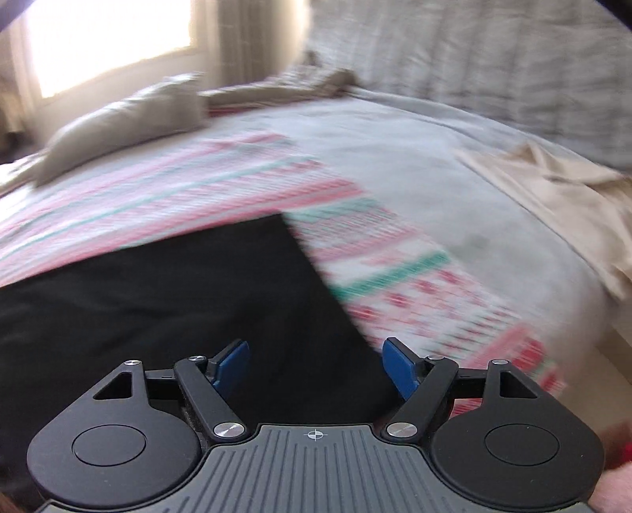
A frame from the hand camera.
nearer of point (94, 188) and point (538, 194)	point (538, 194)
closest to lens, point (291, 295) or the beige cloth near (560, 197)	point (291, 295)
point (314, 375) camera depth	0.17 m
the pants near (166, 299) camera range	0.23 m
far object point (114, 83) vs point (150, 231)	point (114, 83)
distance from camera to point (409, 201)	0.34 m
